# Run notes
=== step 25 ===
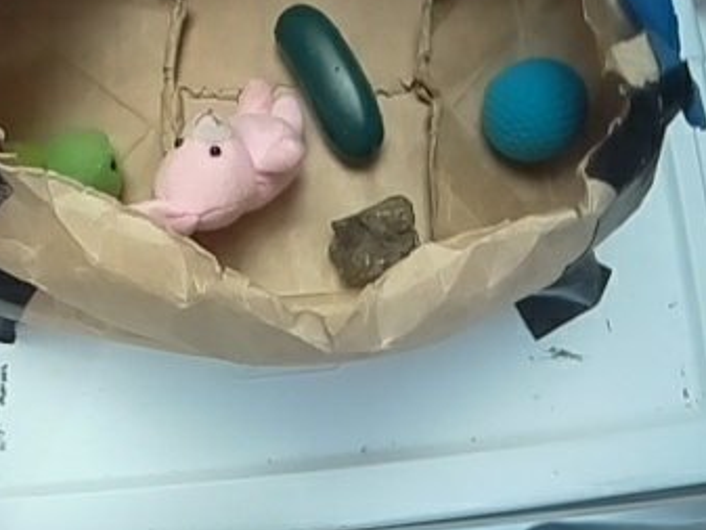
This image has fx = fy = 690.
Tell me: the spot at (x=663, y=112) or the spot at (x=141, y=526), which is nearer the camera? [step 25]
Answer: spot at (x=663, y=112)
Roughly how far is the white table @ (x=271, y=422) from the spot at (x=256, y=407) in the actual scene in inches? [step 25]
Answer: 0.3
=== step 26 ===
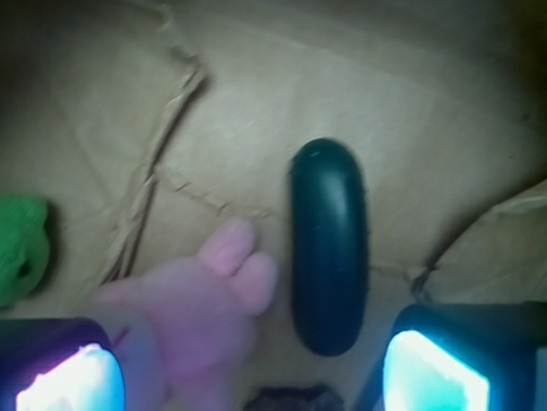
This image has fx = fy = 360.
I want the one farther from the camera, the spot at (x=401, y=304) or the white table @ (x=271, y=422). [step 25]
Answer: white table @ (x=271, y=422)
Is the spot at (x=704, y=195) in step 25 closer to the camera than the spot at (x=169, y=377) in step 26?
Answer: No.
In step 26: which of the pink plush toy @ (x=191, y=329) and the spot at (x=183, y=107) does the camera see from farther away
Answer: spot at (x=183, y=107)
